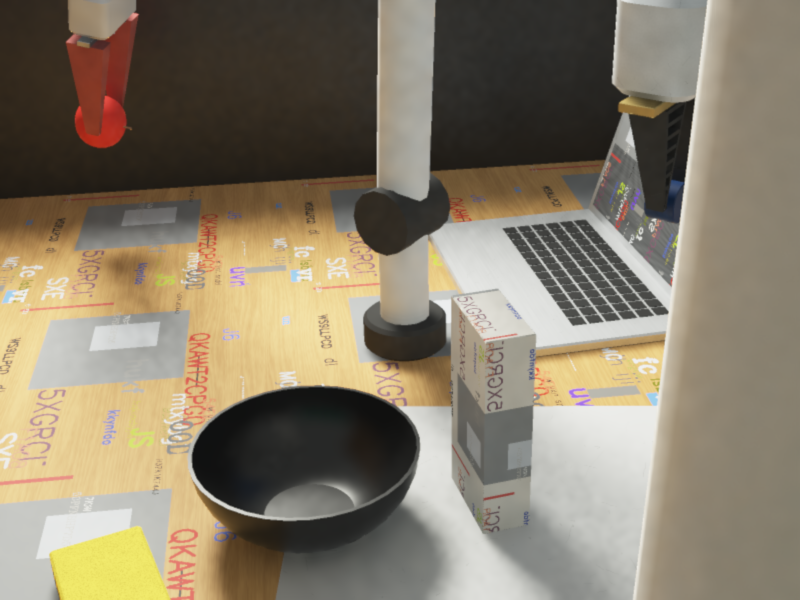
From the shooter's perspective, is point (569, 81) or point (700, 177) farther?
point (569, 81)

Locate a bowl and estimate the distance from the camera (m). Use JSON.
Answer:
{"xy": [305, 466], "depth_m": 0.965}

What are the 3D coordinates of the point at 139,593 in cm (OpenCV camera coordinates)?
(-18.8, 21.2, 80.2)

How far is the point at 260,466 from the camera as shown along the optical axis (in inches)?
37.59

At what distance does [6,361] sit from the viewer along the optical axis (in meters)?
1.160

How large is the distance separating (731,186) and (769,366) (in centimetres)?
6.2

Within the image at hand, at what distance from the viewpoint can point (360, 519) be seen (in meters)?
0.825

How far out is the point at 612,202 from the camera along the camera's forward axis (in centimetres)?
139.4

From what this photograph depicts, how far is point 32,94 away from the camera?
4.931 ft

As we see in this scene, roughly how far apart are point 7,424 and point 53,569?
0.265 meters

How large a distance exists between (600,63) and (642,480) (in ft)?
2.626

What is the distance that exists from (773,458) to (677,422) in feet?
0.120

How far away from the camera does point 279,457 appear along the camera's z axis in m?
0.965

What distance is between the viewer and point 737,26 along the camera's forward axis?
1.011 feet

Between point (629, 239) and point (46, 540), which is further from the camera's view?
point (629, 239)

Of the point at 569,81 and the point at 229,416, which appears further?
the point at 569,81

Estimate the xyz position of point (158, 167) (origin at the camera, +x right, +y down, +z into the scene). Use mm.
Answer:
(-342, -188, 1571)

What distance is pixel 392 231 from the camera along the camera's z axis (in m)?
1.076
